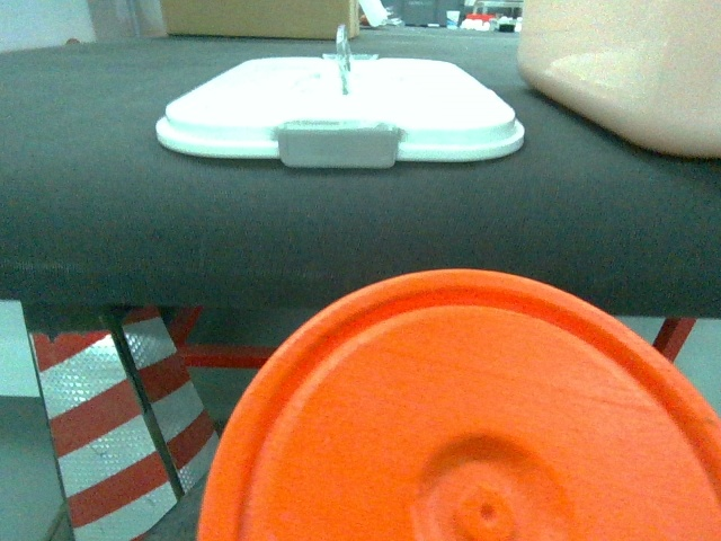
How long would a straight line from pixel <477, 247> to pixel <554, 489> be?
A: 17 cm
B: 4 cm
C: 8 cm
D: 2 cm
Answer: A
Please estimate how far pixel <428, 510> lies from pixel <64, 401>.
A: 66 cm
B: 31 cm
Answer: A
Find the distance between pixel <417, 361> and the camera.
A: 7 cm
B: 14 cm
Answer: A
How far into the scene is pixel <64, 401>, counting from the camera?
A: 33 cm
B: 178 cm
C: 102 cm
D: 58 cm
Answer: D
I want to know how far pixel <466, 254> is from the camera.
A: 22 cm
B: 44 cm
C: 86 cm
Answer: A
What's the depth to pixel <428, 510>?
A: 4 cm
B: 9 cm
C: 13 cm
D: 6 cm
Answer: D
